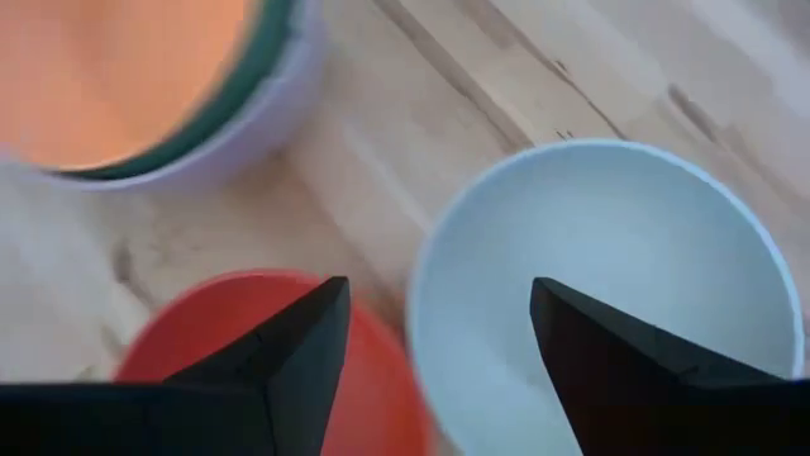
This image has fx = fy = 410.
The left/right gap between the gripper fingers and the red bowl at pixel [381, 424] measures 2.4 cm to the left.
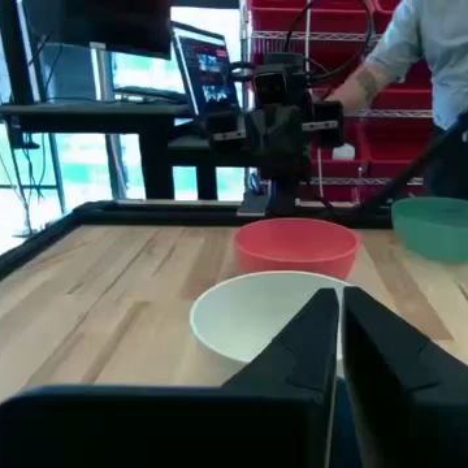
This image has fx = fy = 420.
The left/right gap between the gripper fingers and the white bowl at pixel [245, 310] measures 5.6 cm to the left.
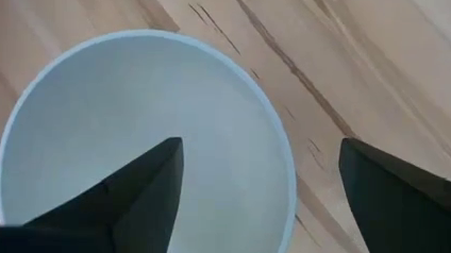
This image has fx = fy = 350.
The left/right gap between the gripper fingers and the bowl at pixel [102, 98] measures 8.6 cm to the left.
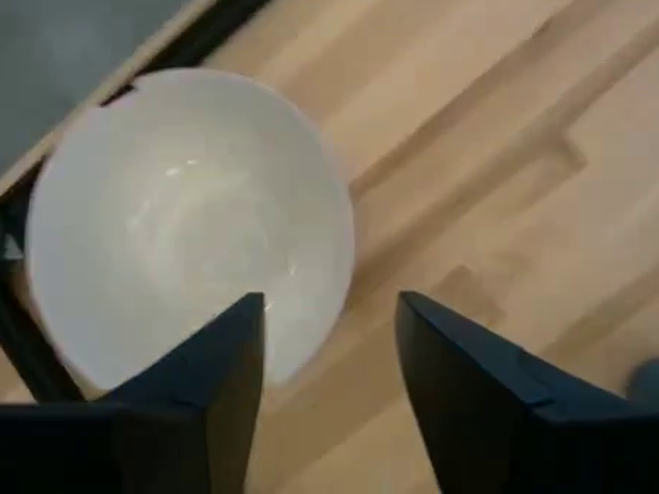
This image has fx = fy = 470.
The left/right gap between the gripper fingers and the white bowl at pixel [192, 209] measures 7.1 cm to the left.
